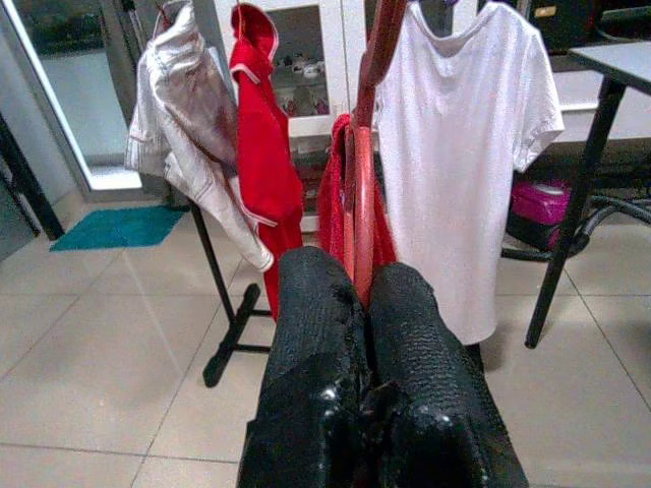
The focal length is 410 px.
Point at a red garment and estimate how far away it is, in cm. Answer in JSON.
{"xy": [270, 183], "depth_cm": 67.1}
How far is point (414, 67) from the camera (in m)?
0.742
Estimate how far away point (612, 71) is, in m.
0.576
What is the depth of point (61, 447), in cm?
95.7
